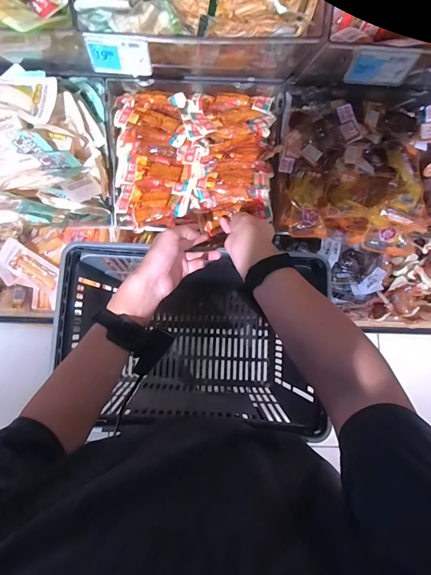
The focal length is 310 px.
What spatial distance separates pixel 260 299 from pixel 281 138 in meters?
0.321

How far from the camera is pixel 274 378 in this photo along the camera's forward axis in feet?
2.534

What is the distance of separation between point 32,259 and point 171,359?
1.363 feet

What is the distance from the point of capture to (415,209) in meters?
0.568

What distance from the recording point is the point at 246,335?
0.796 meters

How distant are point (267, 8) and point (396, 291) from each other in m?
0.703

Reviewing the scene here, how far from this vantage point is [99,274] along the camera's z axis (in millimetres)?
686

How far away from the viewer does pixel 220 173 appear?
1.846ft

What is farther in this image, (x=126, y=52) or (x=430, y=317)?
(x=430, y=317)

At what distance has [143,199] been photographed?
579 millimetres

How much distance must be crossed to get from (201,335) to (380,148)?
0.552 metres

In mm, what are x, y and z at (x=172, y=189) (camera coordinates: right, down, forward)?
(-78, -179, 574)

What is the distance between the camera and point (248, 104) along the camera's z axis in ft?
1.784

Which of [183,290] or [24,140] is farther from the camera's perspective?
[183,290]

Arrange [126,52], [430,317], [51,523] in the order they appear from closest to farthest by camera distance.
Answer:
[51,523] → [126,52] → [430,317]

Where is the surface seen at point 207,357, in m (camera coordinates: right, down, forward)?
(-0.021, 0.175, 0.781)

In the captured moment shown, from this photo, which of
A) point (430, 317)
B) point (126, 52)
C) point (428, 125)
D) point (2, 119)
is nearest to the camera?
point (126, 52)

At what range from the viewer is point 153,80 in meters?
0.533

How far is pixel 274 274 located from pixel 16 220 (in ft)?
1.527

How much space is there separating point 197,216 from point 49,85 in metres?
0.312

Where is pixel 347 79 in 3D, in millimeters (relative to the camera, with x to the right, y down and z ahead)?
(175, -276, 421)

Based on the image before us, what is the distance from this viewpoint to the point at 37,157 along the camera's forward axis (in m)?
0.513

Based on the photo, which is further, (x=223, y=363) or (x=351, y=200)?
(x=223, y=363)
